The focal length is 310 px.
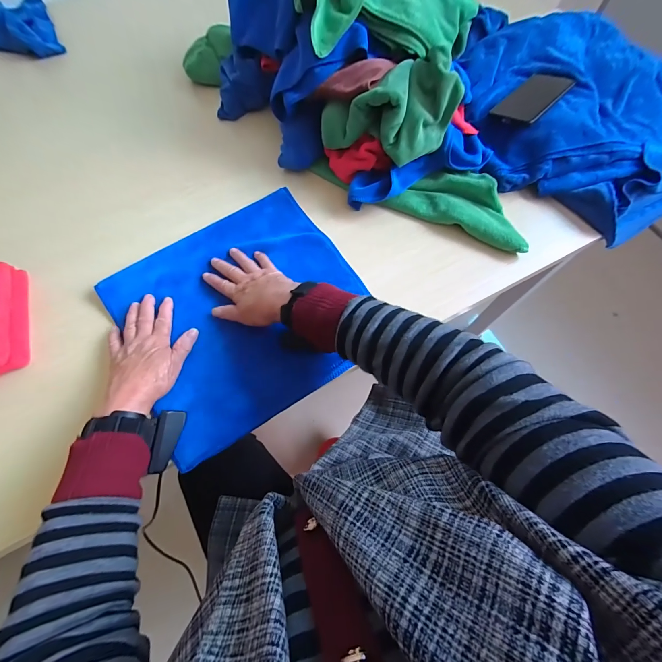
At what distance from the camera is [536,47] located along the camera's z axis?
2.021 ft

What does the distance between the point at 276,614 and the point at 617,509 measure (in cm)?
18.9

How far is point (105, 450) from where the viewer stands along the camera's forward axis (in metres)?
0.32

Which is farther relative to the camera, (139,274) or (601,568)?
(139,274)

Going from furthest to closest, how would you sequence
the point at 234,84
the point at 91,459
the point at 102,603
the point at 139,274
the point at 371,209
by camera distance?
the point at 234,84 → the point at 371,209 → the point at 139,274 → the point at 91,459 → the point at 102,603

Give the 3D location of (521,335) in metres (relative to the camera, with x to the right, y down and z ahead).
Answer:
(1.135, 0.025, 1.851)

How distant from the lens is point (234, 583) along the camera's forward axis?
0.701 ft

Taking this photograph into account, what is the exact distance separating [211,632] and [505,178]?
2.198 ft

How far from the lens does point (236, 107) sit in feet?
2.05

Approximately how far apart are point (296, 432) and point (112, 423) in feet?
2.94

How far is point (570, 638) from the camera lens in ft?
0.38

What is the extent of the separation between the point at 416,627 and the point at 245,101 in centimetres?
78.9

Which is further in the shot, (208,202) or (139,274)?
(208,202)

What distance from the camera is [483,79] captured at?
59.0 centimetres

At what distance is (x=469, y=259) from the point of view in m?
0.49

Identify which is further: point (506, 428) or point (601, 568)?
point (506, 428)

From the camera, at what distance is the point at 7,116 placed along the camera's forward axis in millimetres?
811

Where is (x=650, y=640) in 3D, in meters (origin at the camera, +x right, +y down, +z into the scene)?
(0.117, 0.114, 0.114)

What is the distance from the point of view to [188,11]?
3.555 feet

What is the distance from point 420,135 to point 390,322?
1.110 ft

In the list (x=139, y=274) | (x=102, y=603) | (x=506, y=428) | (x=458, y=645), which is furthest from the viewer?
(x=139, y=274)

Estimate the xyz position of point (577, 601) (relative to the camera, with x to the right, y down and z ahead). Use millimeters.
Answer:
(100, 109, 125)

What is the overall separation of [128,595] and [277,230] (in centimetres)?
47.5
